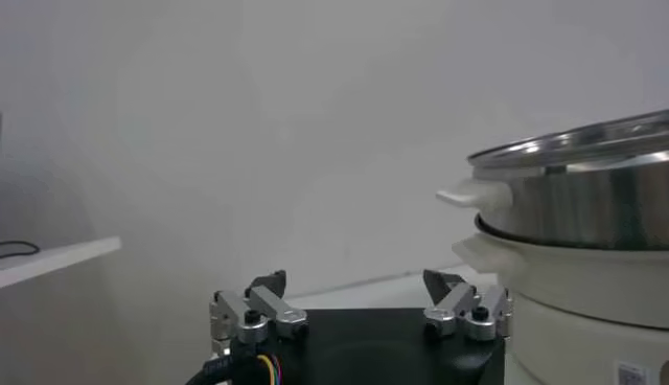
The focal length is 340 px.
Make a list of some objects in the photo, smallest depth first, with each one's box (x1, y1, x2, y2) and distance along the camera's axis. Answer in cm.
1. stainless steel steamer pot: [438, 110, 669, 250], 22.4 cm
2. white electric cooker: [438, 111, 669, 385], 24.2 cm

